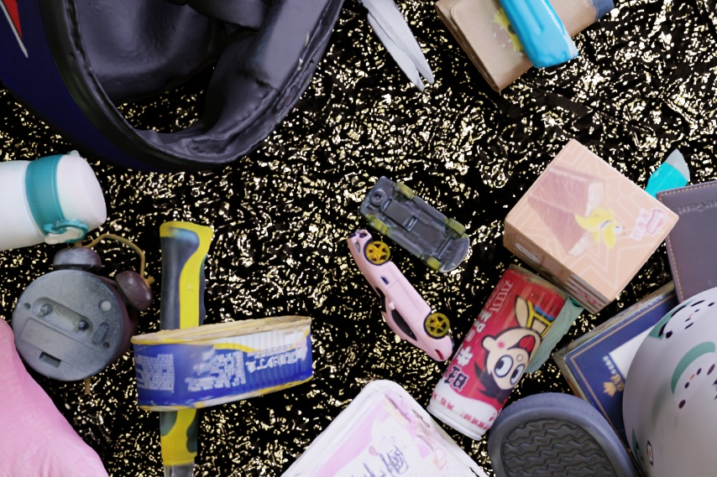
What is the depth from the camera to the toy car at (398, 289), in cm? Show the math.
Edge pixels: (346, 240), (450, 354)
True size across the line of sight ~ 12.0 cm
Size in the image = sqrt((450 - 346)**2 + (354 - 240)**2) = 154 px
Focal length ~ 770 px
Distance = focal length * true size / size in the image = 770 * 12.0 / 154 = 60.0 cm
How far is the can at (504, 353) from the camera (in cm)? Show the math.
Edge pixels: (543, 278), (453, 428)
True size across the line of sight ~ 13.8 cm
Size in the image = sqrt((543 - 453)**2 + (428 - 278)**2) = 175 px
Distance = focal length * true size / size in the image = 770 * 13.8 / 175 = 60.7 cm
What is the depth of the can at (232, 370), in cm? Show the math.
Edge pixels: (135, 374), (312, 353)
True size across the line of sight ~ 12.9 cm
Size in the image = sqrt((312 - 135)**2 + (374 - 353)**2) = 178 px
Distance = focal length * true size / size in the image = 770 * 12.9 / 178 = 55.8 cm
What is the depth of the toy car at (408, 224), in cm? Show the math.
Edge pixels: (368, 191), (464, 260)
True size across the line of sight ~ 9.3 cm
Size in the image = sqrt((464 - 368)**2 + (260 - 191)**2) = 118 px
Distance = focal length * true size / size in the image = 770 * 9.3 / 118 = 60.7 cm
